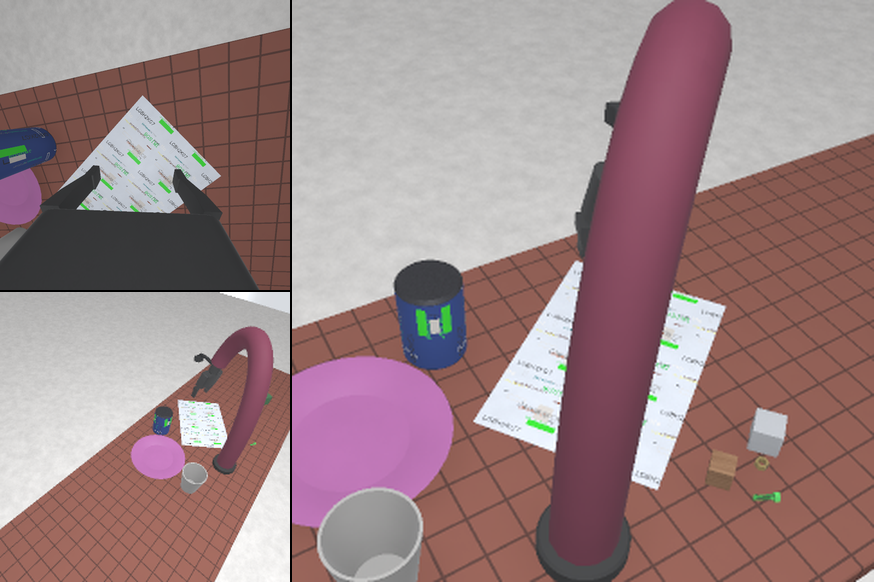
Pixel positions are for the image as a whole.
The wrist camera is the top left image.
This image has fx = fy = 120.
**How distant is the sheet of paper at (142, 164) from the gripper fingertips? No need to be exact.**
around 103 mm

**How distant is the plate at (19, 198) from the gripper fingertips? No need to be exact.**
around 351 mm

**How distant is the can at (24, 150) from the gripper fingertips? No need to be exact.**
around 192 mm

